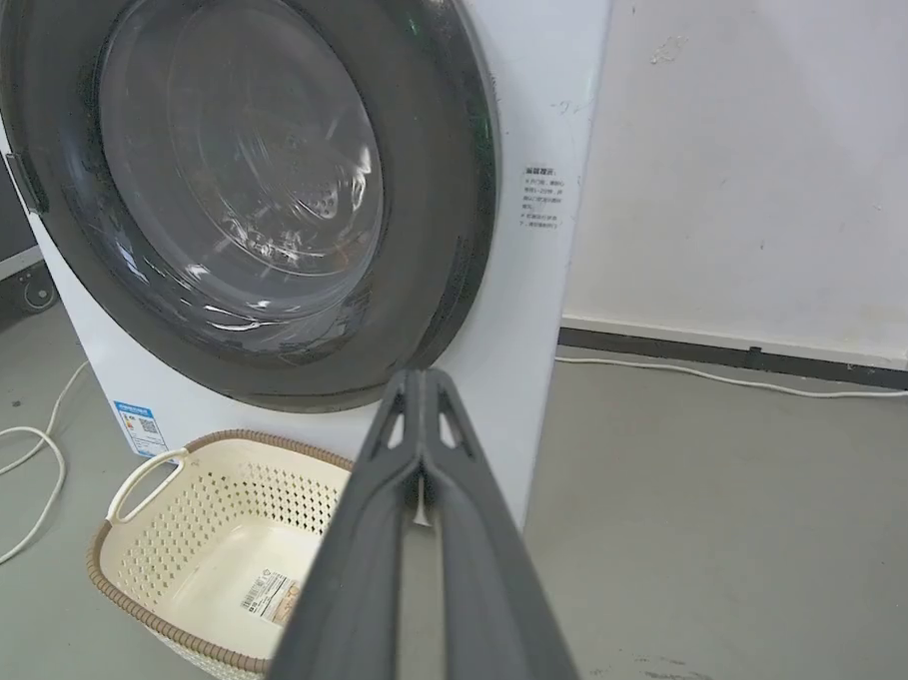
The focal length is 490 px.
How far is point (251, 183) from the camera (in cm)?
49.0
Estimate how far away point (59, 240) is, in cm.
52.3
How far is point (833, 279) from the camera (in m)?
0.834
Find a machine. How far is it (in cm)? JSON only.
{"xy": [298, 161], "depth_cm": 46.1}
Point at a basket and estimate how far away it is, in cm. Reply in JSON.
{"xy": [200, 560], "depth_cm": 64.2}
